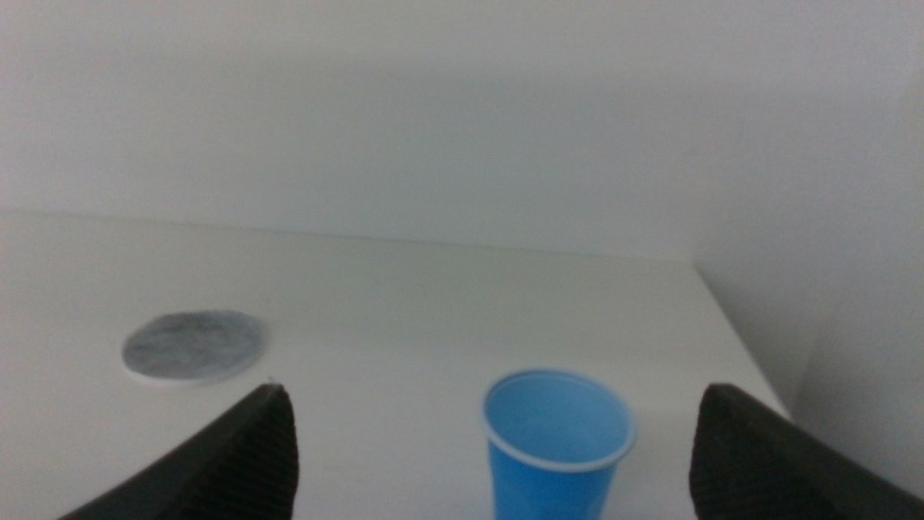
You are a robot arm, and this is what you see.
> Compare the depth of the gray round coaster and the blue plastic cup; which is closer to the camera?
The blue plastic cup, by the look of it.
